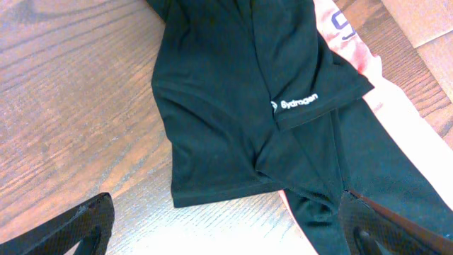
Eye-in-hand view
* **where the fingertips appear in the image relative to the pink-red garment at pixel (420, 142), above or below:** below
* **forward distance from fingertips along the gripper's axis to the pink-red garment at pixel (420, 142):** 22 cm
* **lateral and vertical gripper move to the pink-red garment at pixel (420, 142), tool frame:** right 29 cm, then down 9 cm
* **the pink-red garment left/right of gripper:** right
